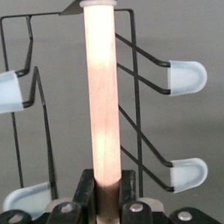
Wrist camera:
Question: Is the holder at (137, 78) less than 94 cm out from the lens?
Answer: Yep.

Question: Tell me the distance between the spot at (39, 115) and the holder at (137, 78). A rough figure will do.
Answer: 18 cm.

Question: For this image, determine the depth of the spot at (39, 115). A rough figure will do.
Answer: 51 cm.

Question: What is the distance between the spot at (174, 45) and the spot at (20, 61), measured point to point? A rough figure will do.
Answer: 26 cm.

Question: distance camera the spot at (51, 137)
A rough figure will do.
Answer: 53 cm.

